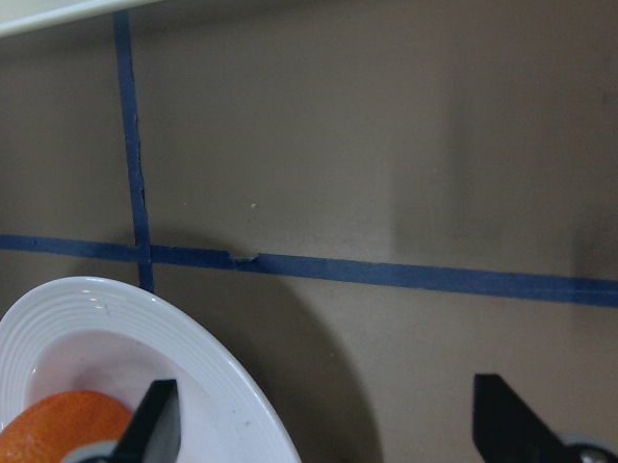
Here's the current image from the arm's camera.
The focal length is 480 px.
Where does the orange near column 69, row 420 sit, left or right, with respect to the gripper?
Left.
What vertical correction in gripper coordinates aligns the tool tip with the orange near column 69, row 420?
2.4 in down.
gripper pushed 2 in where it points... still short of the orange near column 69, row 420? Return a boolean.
True
